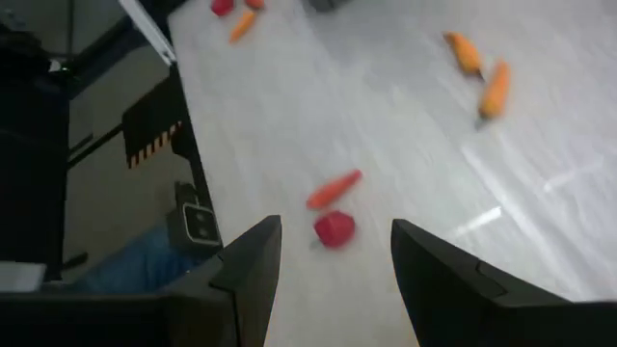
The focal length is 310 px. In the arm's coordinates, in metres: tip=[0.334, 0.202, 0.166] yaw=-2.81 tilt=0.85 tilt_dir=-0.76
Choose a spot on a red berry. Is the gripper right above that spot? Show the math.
Red berry: at (335, 229)
Going straight down, the gripper lands at: (423, 265)
Offset right in the image: about -0.065 m
Offset up in the image: about 0.030 m
Image right, in the arm's axes = (cos(yaw), sin(yaw)) = (cos(-2.81), sin(-2.81)) = (-0.946, -0.326)
Image up, in the arm's axes = (-sin(yaw), cos(yaw)) = (0.326, -0.946)
Move = offset right * image right + offset up * image up = -0.065 * (-0.946, -0.326) + 0.030 * (0.326, -0.946) = (0.071, -0.007) m
New position = tip + move = (0.334, 0.202) + (0.071, -0.007) = (0.405, 0.195) m
Distance to move = sqrt(0.071^2 + (-0.007)^2) = 0.071 m
Lined up (within 0.02 m)? 0.071 >= 0.02, so no
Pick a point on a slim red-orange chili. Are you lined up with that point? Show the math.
Slim red-orange chili: at (335, 190)
Going straight down, the gripper lands at: (423, 265)
Offset right in the image: about -0.068 m
Offset up in the image: about 0.069 m
Image right, in the arm's axes = (cos(yaw), sin(yaw)) = (cos(-2.81), sin(-2.81)) = (-0.946, -0.326)
Image up, in the arm's axes = (-sin(yaw), cos(yaw)) = (0.326, -0.946)
Move = offset right * image right + offset up * image up = -0.068 * (-0.946, -0.326) + 0.069 * (0.326, -0.946) = (0.087, -0.043) m
New position = tip + move = (0.334, 0.202) + (0.087, -0.043) = (0.421, 0.159) m
Distance to move = sqrt(0.087^2 + (-0.043)^2) = 0.097 m
Lined up (within 0.02 m)? 0.097 >= 0.02, so no
